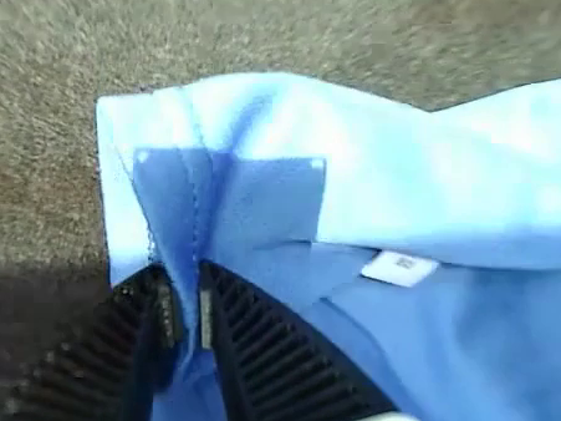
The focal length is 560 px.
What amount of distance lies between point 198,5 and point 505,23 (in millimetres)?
75

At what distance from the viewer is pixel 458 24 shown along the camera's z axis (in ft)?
0.461

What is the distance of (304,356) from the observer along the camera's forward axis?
9.9cm

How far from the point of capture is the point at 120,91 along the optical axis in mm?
135

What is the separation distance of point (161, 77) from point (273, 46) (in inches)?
1.12

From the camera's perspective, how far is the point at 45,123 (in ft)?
0.446

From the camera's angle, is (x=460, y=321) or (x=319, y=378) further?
(x=460, y=321)

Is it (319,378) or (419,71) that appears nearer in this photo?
(319,378)

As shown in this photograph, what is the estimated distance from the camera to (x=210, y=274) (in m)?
0.125

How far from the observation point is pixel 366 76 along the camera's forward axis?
0.142 m

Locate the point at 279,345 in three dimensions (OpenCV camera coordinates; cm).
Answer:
(0.0, 2.4, 10.2)

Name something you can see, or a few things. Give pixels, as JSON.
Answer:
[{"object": "small white label", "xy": [398, 268]}]

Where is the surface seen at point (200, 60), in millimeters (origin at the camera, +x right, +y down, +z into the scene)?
(-19, -36, 136)

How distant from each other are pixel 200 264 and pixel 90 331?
32 mm

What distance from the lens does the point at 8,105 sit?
13.3 centimetres

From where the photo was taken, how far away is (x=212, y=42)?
0.135m

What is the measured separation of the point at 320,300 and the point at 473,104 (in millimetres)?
60
